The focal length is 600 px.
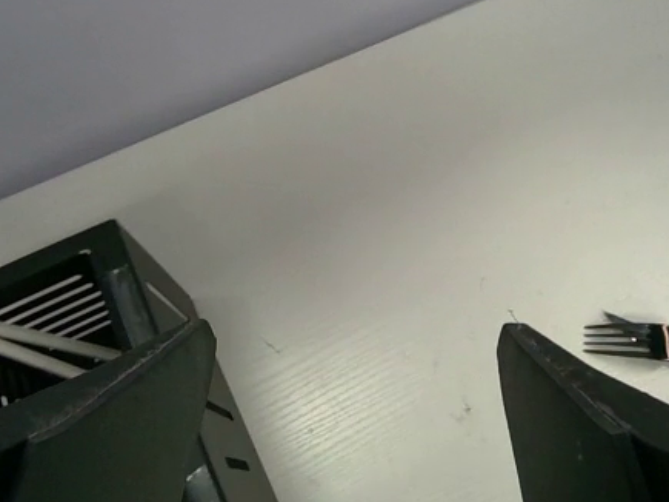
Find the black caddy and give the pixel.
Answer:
[246, 470]

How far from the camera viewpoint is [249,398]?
388 mm

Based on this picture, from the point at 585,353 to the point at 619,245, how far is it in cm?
8.2

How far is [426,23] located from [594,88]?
14.4 cm

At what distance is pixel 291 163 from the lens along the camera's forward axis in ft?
1.475

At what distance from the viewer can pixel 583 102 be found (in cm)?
45.0

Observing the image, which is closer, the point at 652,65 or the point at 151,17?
the point at 151,17

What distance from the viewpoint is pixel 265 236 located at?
1.409 ft

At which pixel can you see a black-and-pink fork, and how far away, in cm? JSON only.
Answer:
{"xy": [662, 341], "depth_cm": 36.7}

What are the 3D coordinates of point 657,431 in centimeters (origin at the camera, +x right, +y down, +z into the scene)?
(4.3, 2.4, 7.5)

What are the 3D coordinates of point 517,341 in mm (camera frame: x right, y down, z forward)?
(40, 20, 130)

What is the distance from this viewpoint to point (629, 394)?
0.302ft

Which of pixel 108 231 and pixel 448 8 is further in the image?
pixel 448 8

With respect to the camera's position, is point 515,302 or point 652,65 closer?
point 515,302

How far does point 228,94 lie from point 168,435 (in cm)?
39.2

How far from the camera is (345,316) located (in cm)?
40.3

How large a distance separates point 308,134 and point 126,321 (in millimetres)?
230

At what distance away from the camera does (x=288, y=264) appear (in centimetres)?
42.0

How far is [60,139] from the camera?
0.441 meters
